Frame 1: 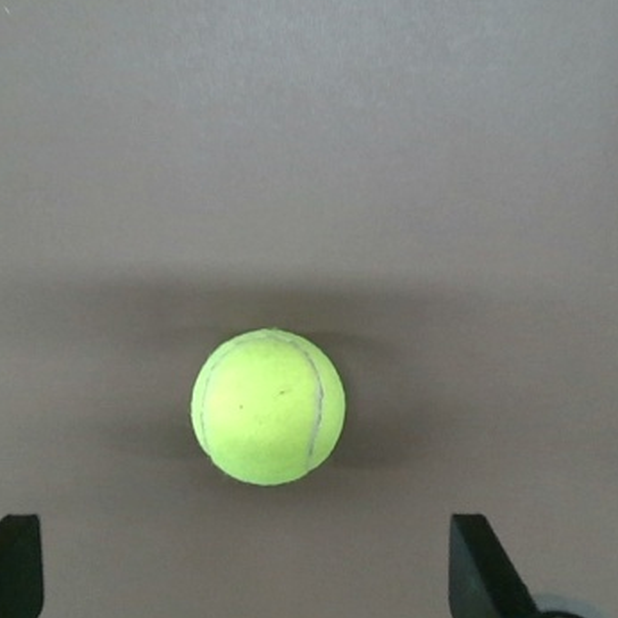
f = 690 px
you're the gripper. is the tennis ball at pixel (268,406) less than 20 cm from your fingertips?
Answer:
yes
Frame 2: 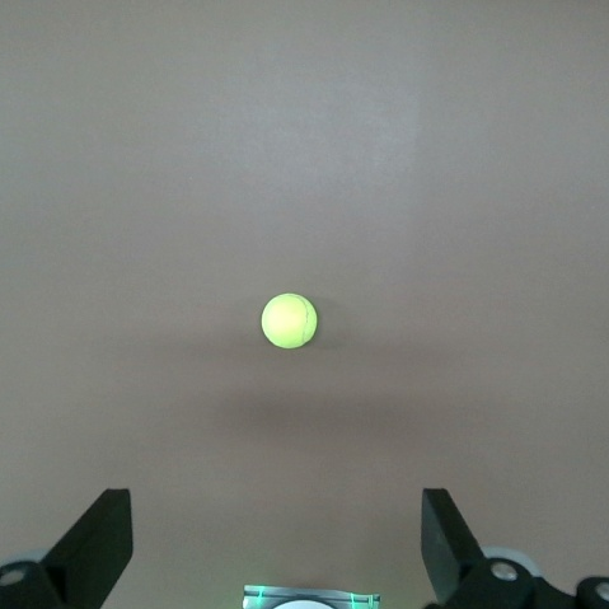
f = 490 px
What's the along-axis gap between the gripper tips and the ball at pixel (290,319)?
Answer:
approximately 40.8 cm
